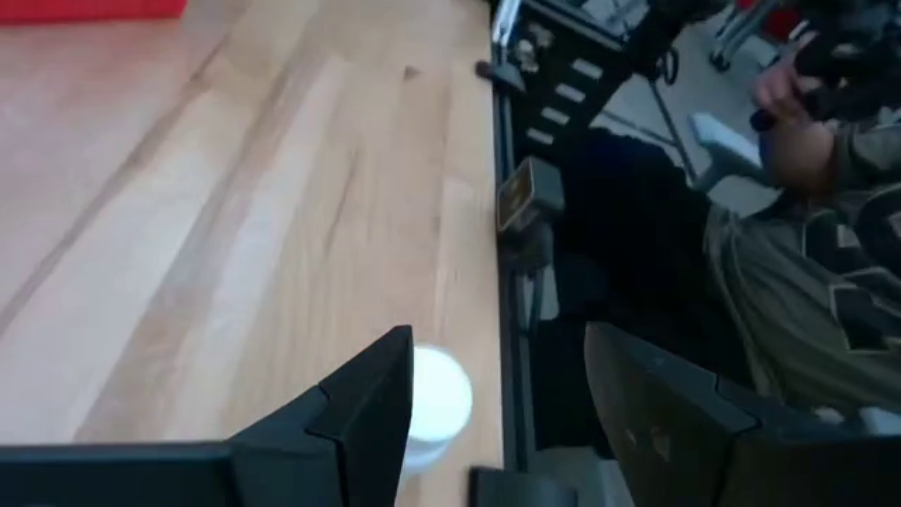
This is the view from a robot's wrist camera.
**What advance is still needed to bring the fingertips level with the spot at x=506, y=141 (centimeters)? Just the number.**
34.7

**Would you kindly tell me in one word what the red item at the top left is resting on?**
Table

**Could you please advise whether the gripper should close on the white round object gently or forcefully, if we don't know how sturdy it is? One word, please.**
Gently

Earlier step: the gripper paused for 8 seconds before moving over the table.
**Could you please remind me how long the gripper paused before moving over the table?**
The gripper paused for 8 seconds.

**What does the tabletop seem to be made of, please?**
Light brown wood

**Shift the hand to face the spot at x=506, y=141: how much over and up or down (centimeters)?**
right 3.7; up 1.2

